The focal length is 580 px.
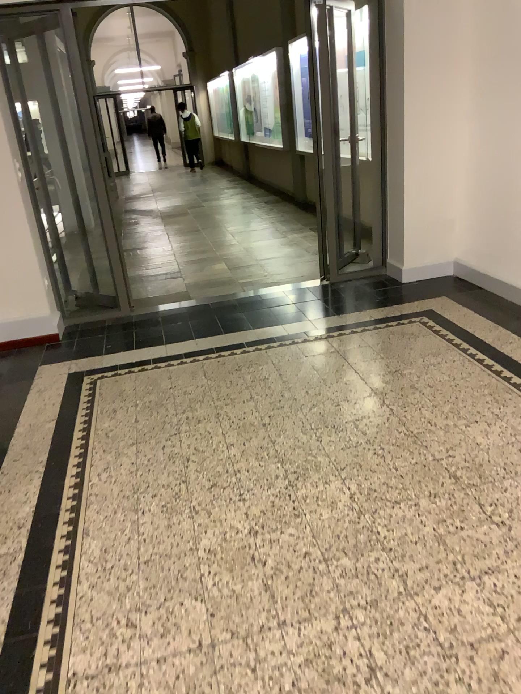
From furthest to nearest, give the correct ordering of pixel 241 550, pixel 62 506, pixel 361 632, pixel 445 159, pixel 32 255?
1. pixel 445 159
2. pixel 32 255
3. pixel 62 506
4. pixel 241 550
5. pixel 361 632

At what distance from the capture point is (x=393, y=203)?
4.45 metres

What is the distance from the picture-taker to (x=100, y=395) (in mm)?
3250

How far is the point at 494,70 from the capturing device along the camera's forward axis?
3711 mm

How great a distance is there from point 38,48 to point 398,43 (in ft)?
8.33

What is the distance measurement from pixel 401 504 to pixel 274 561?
0.53m

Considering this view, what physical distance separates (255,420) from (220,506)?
0.68 metres

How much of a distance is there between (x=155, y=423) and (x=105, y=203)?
6.58 feet

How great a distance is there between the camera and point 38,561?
2.01 meters

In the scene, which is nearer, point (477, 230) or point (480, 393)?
point (480, 393)

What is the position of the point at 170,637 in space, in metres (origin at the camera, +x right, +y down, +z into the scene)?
(-0.25, 0.86, 1.66)

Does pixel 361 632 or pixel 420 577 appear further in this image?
pixel 420 577

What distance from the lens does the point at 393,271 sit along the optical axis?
183 inches

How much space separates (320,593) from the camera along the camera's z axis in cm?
175

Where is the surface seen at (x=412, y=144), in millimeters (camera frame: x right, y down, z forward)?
(1137, -1454, 4281)

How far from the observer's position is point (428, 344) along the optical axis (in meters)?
3.44

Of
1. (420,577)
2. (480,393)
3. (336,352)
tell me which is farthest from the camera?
(336,352)

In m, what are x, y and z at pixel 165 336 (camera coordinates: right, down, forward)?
(-0.66, -0.02, 4.04)

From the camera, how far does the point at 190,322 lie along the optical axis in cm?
422

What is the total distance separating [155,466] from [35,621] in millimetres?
836

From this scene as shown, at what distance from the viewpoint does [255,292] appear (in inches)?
186

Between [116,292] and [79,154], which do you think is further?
[116,292]

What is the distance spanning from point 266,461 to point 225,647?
920 mm
